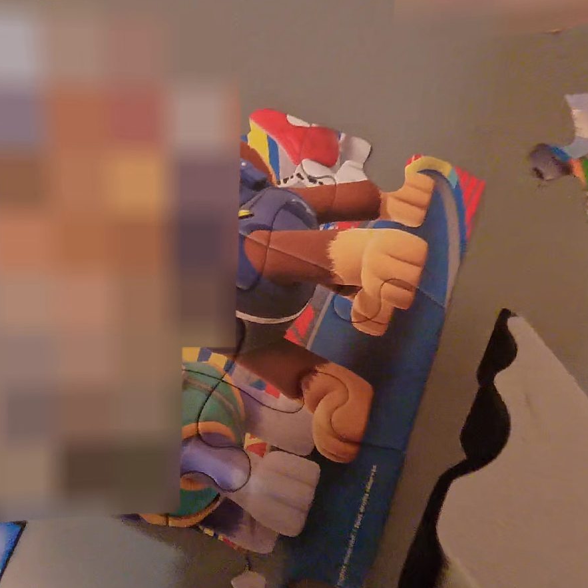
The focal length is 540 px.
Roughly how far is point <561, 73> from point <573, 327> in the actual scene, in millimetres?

86 millimetres.

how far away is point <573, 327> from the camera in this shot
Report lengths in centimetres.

18.5 centimetres.

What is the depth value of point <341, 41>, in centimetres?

19.2 centimetres.

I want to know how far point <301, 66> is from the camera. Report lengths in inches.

7.4 inches.

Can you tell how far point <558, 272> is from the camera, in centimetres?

18.8 centimetres.

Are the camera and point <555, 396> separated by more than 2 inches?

Yes.

